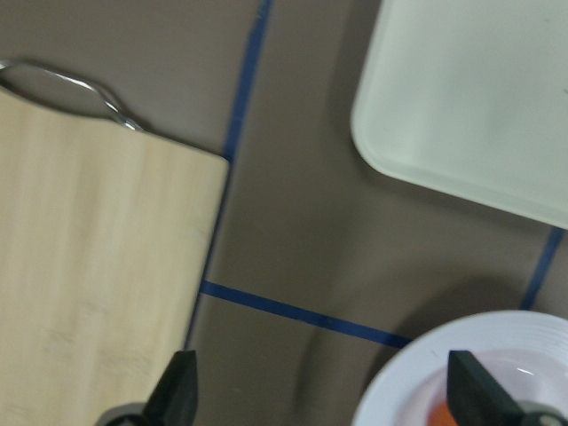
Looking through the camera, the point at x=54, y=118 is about 267 mm away.
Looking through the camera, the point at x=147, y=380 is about 302 mm away.
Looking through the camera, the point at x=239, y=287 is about 299 mm away.
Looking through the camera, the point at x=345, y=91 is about 277 mm away.
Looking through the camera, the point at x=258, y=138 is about 280 mm away.
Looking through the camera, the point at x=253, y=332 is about 306 mm away.
